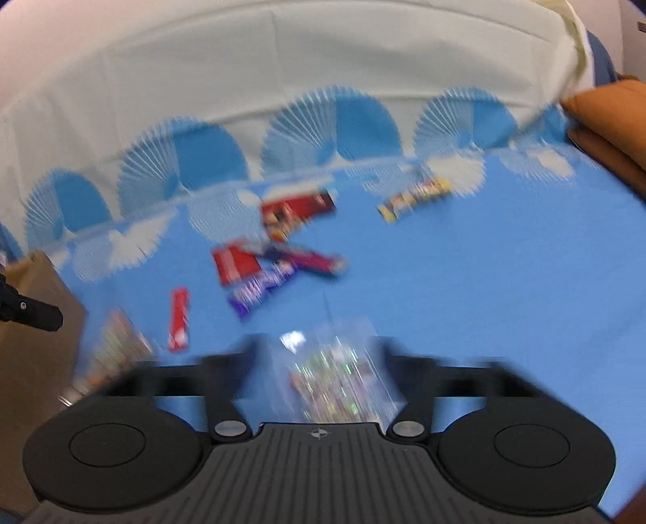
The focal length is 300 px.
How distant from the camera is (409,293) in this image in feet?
1.069

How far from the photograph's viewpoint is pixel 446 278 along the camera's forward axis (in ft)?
1.090

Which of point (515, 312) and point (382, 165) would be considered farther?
point (382, 165)

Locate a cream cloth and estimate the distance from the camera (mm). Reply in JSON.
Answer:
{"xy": [283, 73], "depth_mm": 448}

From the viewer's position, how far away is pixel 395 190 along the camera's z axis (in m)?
0.484

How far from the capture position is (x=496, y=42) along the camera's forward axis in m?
0.443

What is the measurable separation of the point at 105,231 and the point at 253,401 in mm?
508

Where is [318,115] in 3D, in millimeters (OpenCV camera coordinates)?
(-3, -280, 499)

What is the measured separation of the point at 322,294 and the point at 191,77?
0.441 m

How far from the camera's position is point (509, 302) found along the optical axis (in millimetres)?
289

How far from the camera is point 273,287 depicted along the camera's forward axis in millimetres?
352

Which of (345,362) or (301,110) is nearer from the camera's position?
(345,362)

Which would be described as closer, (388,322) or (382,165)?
(388,322)

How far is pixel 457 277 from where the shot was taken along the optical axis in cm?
32.9

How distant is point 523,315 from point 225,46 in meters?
0.601

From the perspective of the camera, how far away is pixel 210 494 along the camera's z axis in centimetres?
3.7

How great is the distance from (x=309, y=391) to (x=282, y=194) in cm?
35.3

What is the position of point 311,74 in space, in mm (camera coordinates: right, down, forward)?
(-16, -349, 458)
